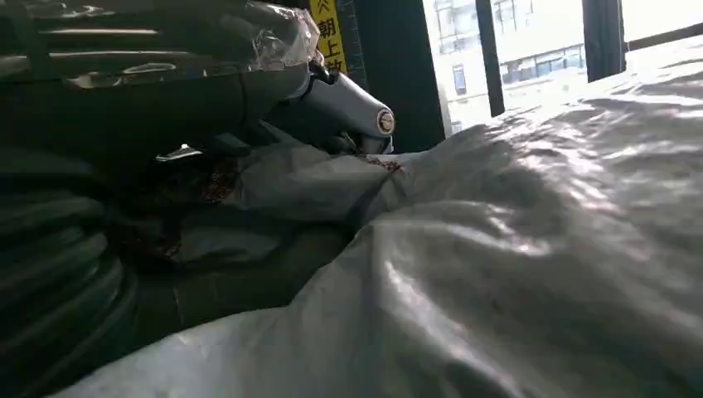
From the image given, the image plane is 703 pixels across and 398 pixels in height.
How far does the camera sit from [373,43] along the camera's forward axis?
0.261 m

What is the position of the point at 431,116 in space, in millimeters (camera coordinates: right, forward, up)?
(54, 256, 61)

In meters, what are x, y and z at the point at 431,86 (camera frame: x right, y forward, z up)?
(0.053, 0.251, 0.081)

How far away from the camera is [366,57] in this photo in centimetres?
26.6

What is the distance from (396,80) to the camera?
26.1cm

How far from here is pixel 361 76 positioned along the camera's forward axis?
27.1 centimetres

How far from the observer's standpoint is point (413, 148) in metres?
0.267

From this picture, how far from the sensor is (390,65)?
0.260 meters

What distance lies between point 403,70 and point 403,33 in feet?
0.083

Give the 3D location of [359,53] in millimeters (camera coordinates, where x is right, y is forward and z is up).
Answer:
(2, 267, 111)

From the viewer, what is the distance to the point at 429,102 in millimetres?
254

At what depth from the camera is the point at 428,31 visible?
24.5 centimetres

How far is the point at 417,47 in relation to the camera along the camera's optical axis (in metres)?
0.249
